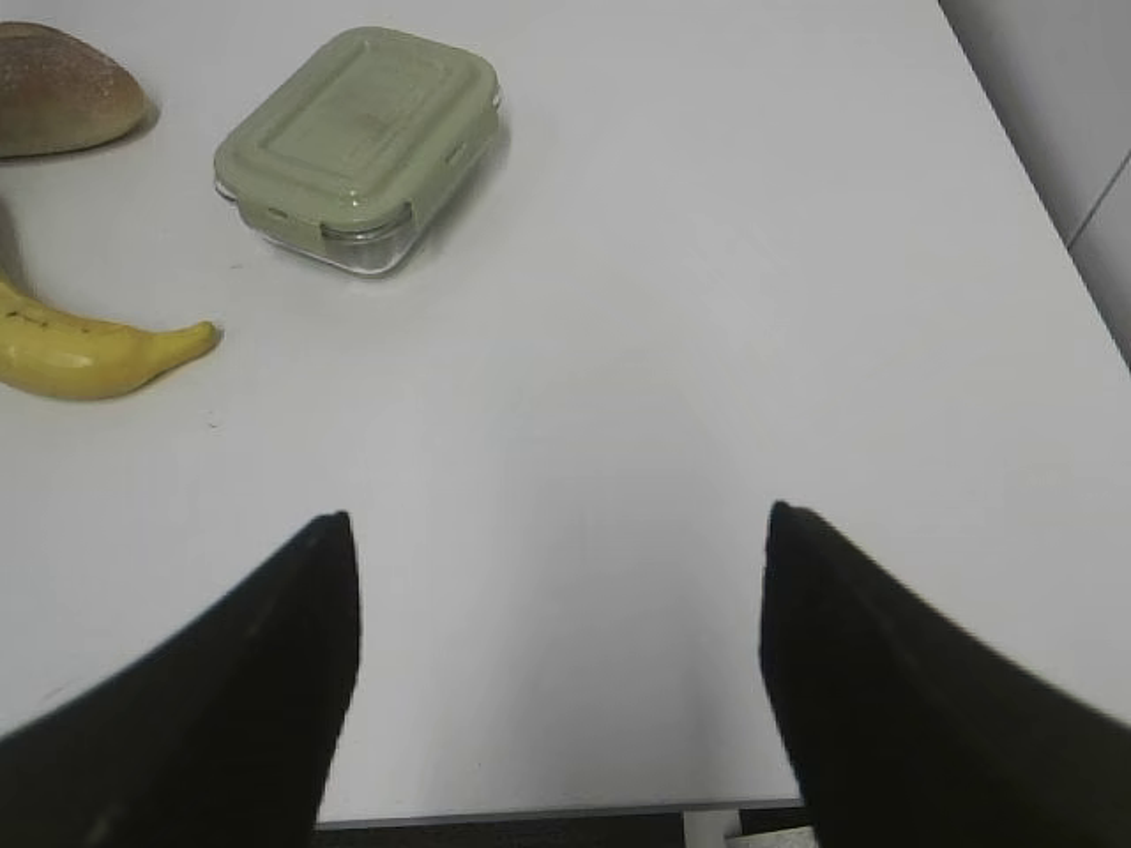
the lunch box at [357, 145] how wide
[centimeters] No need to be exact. 11
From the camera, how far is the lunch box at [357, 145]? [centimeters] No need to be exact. 42
